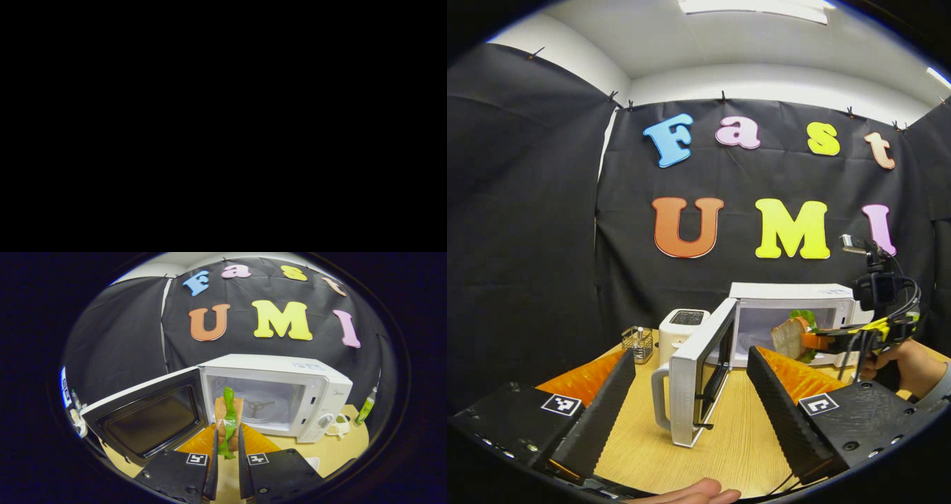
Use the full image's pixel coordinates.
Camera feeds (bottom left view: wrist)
Quick sanity check: the green lettuce leaf seen at column 229, row 416 more than 2.2 inches out from the camera?
=> Yes.
How far from the camera would you say point column 198, row 398 is?
=> 13.2 inches.
depth from camera for point column 231, row 428
=> 4.8 inches.
Depth check: is the white microwave oven seen at column 279, row 399 in front of point column 293, row 406 from the camera's point of view?
=> No.
Kindly provide the distance between the green lettuce leaf seen at column 229, row 416 and the white microwave oven seen at column 279, row 399.
=> 16.0 inches.
How far away from the viewer does point column 254, row 321 sit?
=> 20.6 inches.
